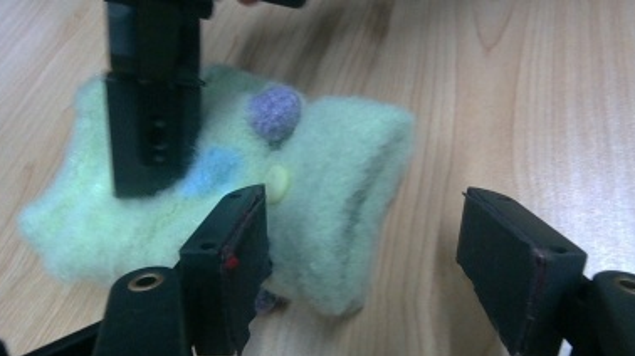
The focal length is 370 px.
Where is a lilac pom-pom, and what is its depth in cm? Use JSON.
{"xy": [274, 104], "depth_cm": 12.2}
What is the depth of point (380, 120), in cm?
10.0
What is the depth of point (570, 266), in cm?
6.5
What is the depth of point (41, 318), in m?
0.144
